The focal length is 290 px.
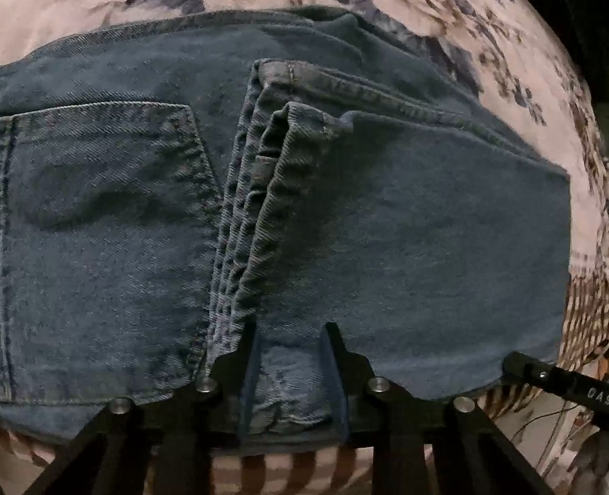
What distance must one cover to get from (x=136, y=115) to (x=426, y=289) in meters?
0.196

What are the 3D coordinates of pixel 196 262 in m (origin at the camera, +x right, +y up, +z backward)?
(-0.052, -0.007, -0.130)

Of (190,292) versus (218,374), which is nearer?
(218,374)

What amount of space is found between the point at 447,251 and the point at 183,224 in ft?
0.533

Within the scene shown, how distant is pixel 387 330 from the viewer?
0.527ft

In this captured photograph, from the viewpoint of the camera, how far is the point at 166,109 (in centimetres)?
11.8

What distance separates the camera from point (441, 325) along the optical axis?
0.177 m

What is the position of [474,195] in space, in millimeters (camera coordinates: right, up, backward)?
(126, 40, -182)

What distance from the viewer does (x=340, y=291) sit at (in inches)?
5.84

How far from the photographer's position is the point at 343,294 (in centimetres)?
14.9

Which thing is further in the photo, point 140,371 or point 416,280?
point 416,280

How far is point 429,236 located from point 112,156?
187 millimetres

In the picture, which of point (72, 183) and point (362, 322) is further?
point (362, 322)

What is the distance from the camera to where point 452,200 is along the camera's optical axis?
173 millimetres

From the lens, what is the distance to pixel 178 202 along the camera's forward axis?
128 mm

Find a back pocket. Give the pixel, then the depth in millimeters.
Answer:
(89, 219), 113 millimeters

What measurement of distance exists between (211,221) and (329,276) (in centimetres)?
6.6

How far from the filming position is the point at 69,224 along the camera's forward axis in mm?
108

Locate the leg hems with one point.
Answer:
(267, 199)
